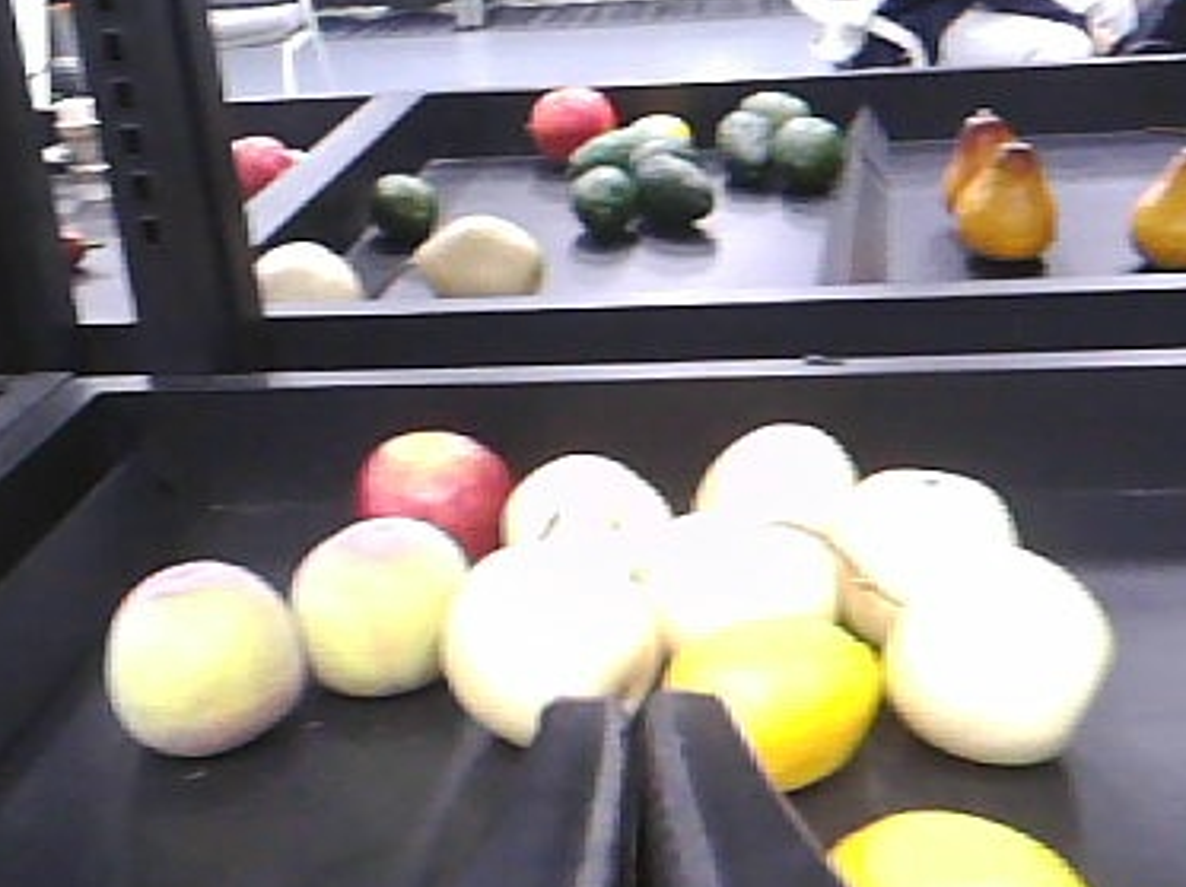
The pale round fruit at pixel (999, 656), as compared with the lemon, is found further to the right in the image.
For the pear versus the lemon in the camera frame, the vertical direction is up.
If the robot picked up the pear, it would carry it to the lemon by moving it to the left in the frame.
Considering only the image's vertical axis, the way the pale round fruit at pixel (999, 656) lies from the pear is down.
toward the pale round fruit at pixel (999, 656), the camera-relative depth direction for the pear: closer
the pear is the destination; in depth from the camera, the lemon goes farther
